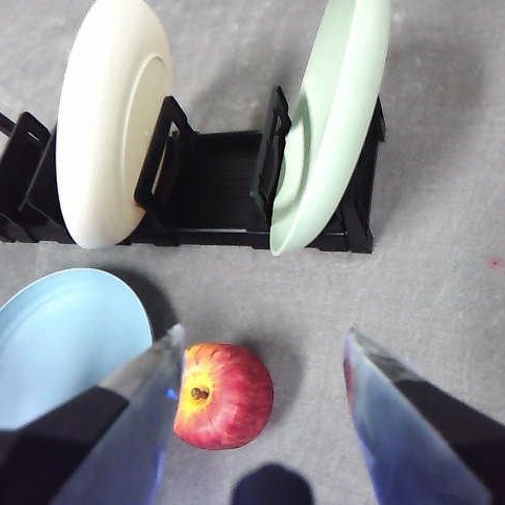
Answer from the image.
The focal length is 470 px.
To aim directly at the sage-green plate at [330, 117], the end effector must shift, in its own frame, up.
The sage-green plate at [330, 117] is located 0.139 m from the end effector's fingertips.
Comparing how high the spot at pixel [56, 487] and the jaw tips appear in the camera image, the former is lower.
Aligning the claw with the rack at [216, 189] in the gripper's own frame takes 0.045 m left and 0.035 m down.
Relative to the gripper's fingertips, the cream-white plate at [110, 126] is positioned 0.097 m left, 0.037 m up and 0.194 m forward.
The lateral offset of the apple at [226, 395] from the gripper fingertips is 0.024 m left.
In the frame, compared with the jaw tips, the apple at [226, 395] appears lower.
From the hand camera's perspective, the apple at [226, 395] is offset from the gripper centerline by 0.121 m down.
